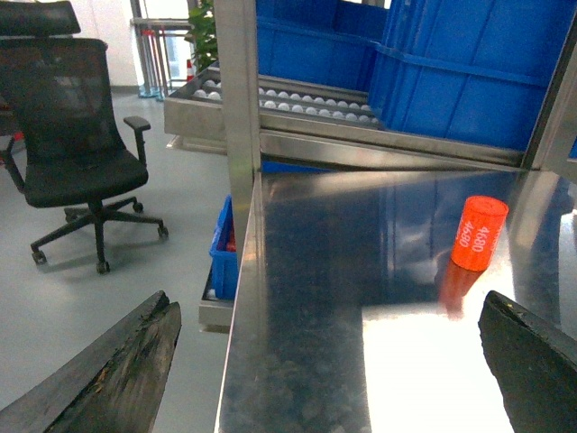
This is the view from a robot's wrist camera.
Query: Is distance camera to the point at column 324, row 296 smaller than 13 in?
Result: no
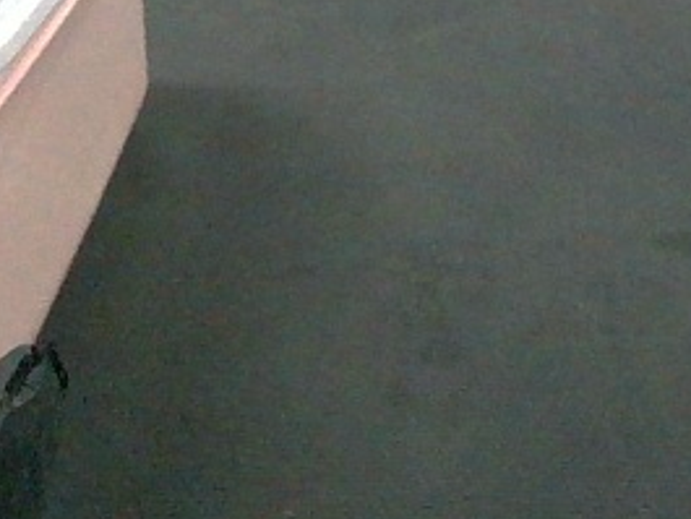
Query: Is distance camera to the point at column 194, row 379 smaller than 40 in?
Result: yes
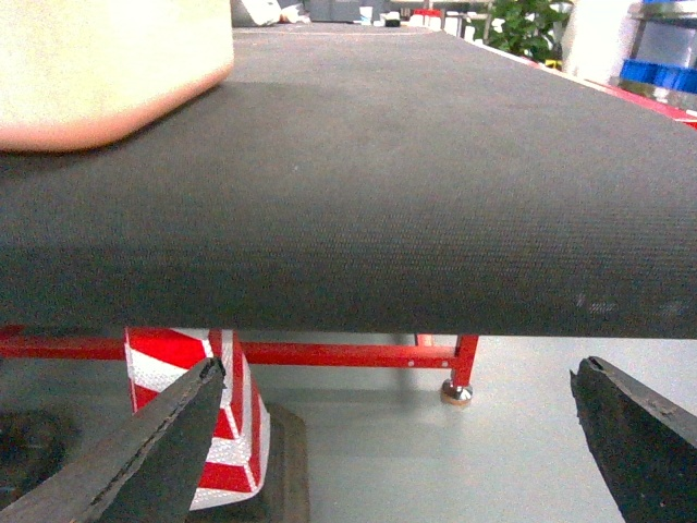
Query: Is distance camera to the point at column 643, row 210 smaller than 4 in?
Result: no
